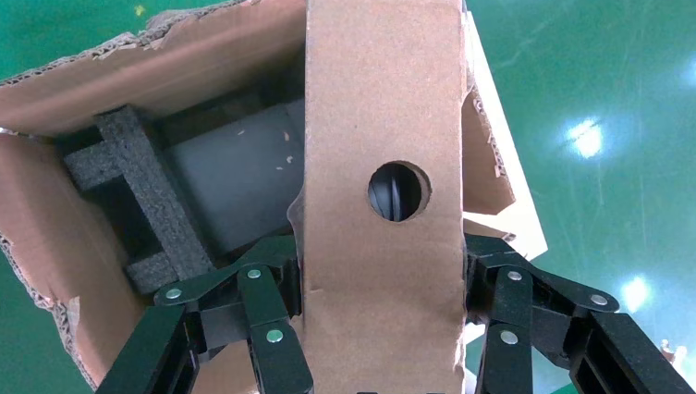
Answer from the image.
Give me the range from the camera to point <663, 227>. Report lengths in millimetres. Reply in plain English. Roughly 790 mm.
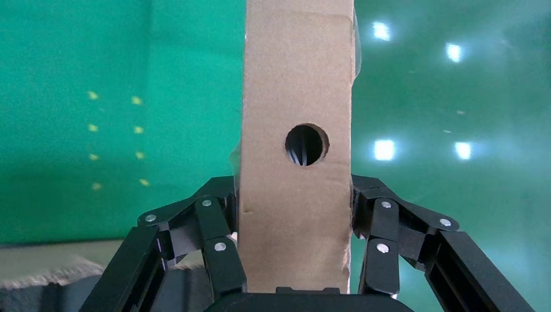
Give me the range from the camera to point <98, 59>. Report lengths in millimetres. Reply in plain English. Roughly 510 mm.
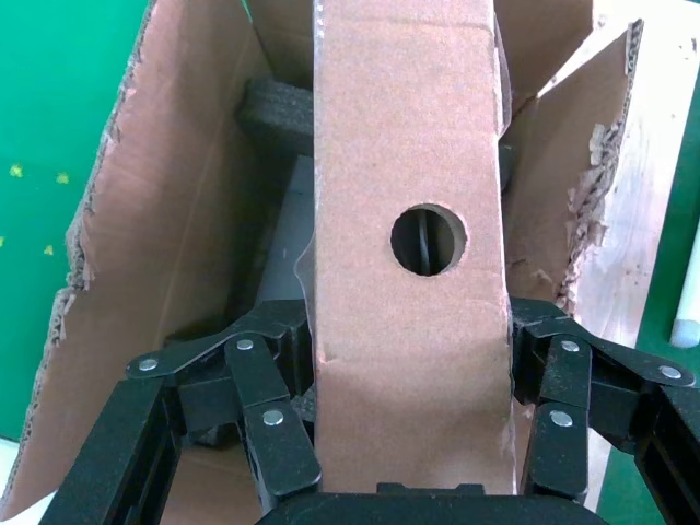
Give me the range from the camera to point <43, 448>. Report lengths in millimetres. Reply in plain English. Roughly 298 mm.
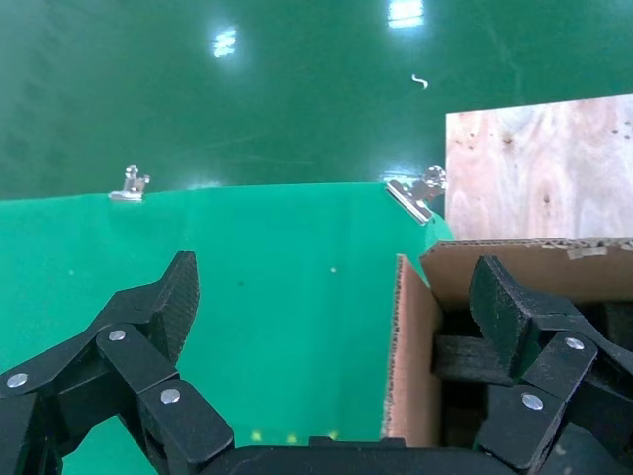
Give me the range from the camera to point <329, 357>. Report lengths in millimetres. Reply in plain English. Roughly 530 mm.
